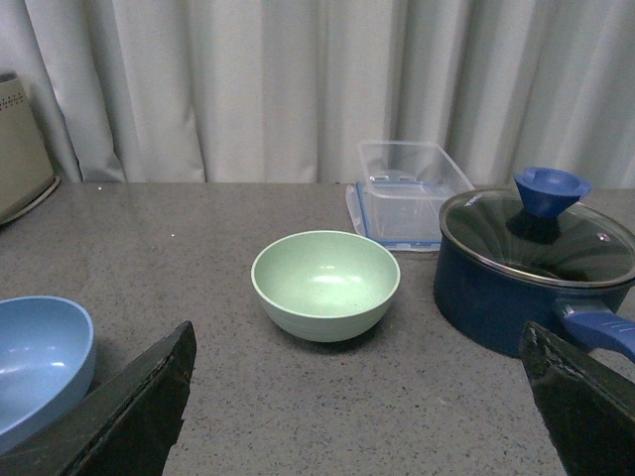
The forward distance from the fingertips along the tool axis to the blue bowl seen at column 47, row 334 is 17.7 cm.
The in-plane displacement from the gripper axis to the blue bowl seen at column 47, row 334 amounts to 24.3 cm left and 16.9 cm down.
